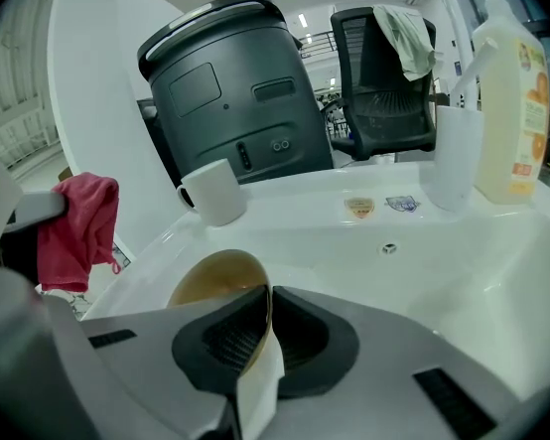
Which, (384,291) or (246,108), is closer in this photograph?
(384,291)

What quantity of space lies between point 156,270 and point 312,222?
244 millimetres

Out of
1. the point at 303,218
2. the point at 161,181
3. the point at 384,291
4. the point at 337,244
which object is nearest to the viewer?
the point at 384,291

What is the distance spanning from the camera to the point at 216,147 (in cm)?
42.7

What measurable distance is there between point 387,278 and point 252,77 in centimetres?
53.2

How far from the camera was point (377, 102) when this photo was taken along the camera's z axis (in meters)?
0.489

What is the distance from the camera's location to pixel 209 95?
34.1cm

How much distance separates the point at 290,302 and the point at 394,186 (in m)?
0.215

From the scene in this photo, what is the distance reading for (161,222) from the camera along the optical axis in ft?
1.356

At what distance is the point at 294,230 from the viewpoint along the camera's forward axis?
196 mm

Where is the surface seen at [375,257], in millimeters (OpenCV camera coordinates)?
(102, 39, 135)

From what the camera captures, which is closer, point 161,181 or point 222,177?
point 222,177

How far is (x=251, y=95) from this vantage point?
0.352m

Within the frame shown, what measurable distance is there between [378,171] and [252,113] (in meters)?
0.372

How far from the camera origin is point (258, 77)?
32.8cm

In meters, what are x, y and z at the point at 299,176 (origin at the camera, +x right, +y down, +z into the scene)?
(0.043, -0.076, 0.255)

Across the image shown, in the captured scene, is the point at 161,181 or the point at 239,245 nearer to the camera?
the point at 239,245

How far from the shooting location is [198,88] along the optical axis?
12.85 inches

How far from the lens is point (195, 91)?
330 mm

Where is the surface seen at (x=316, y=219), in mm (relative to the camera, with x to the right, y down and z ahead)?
(55, -1, 199)

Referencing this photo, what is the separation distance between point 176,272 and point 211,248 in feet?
0.209

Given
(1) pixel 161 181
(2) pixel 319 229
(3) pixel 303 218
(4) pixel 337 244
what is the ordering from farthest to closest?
(1) pixel 161 181 > (3) pixel 303 218 > (2) pixel 319 229 > (4) pixel 337 244

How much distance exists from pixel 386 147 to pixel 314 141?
39.3 centimetres
